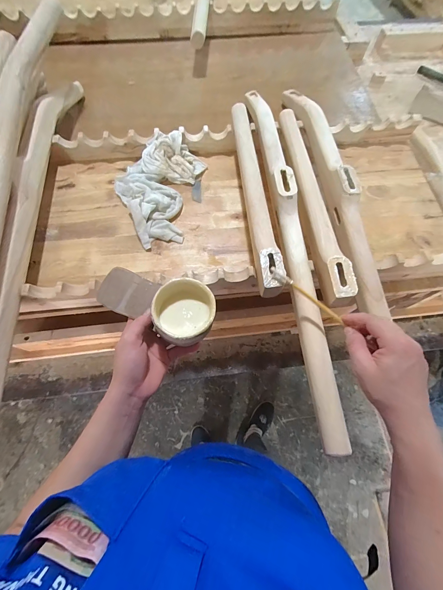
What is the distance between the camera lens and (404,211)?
0.54 m

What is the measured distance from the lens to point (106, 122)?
0.67 metres

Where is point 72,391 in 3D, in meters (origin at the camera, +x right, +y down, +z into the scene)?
(-0.323, 0.209, 0.583)

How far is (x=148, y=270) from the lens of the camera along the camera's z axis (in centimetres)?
48.1

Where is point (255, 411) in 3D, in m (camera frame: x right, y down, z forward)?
(0.161, 0.549, 1.269)

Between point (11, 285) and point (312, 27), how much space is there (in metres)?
1.02

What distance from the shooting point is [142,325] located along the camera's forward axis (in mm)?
349

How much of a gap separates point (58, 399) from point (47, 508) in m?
1.24

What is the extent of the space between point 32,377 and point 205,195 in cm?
53.8

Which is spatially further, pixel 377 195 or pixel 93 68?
pixel 93 68

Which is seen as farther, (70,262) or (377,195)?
(377,195)

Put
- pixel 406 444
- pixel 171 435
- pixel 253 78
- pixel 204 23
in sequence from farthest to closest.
pixel 171 435 > pixel 253 78 > pixel 204 23 > pixel 406 444

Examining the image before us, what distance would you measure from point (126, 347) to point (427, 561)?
368mm

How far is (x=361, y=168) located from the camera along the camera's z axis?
58.5 centimetres

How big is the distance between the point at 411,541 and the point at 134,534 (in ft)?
0.87

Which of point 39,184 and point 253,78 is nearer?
point 39,184

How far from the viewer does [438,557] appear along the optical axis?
0.803ft

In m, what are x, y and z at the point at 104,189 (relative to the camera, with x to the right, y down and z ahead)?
(-0.240, -0.217, 0.553)

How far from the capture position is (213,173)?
0.57 m

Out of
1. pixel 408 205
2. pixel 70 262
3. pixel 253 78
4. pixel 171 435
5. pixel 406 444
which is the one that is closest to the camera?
pixel 406 444

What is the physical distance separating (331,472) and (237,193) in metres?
1.25

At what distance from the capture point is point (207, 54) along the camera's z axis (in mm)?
772

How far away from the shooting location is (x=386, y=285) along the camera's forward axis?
1.714 ft
